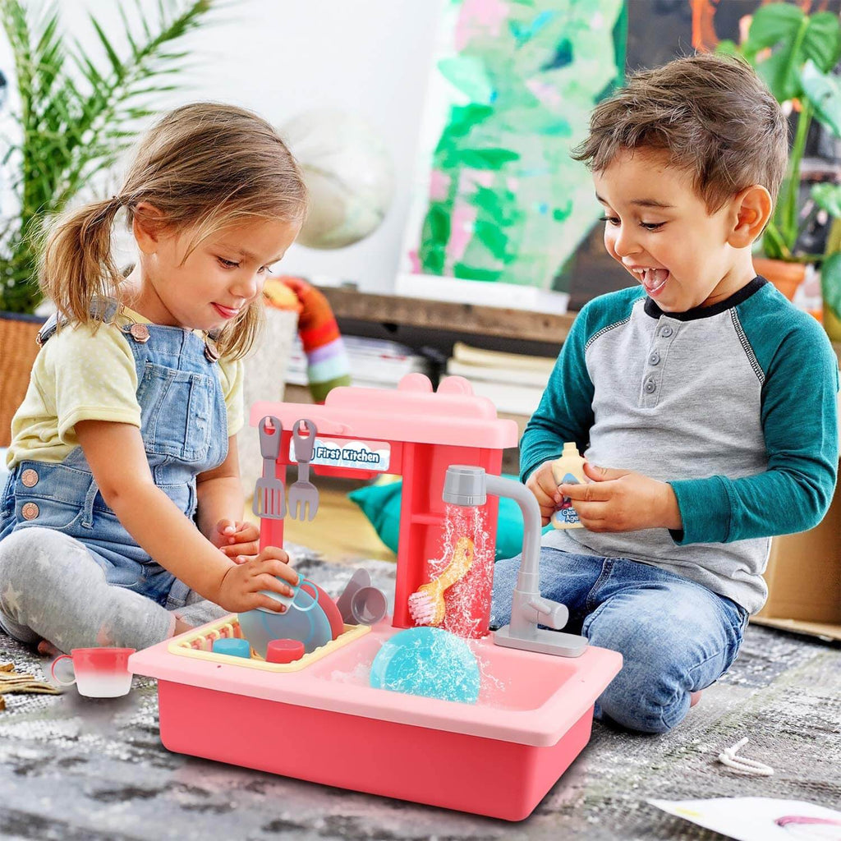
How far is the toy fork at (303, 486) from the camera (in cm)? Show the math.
Endpoints: (303, 419), (303, 521)
Real span ≈ 8.5 cm
Span in pixels = 521 − 419 = 102 px
Focal length ≈ 1020 px
Depth = focal length × real span / span in pixels = 1020 × 8.5 / 102 = 85.0 cm
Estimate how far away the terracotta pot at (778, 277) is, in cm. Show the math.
Endpoints: (754, 267), (806, 267)
Real span ≈ 9.3 cm
Span in pixels = 806 − 754 = 52 px
Depth = focal length × real span / span in pixels = 1020 × 9.3 / 52 = 182.4 cm
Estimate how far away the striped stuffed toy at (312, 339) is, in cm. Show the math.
Endpoints: (283, 276), (338, 387)
Real span ≈ 24.9 cm
Span in pixels = √((338 − 283)² + (387 − 276)²) = 124 px
Depth = focal length × real span / span in pixels = 1020 × 24.9 / 124 = 204.8 cm
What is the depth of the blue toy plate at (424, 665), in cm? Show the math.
Endpoints: (371, 663), (480, 681)
Real span ≈ 8.5 cm
Span in pixels = √((480 − 371)² + (681 − 663)²) = 110 px
Depth = focal length × real span / span in pixels = 1020 × 8.5 / 110 = 78.8 cm
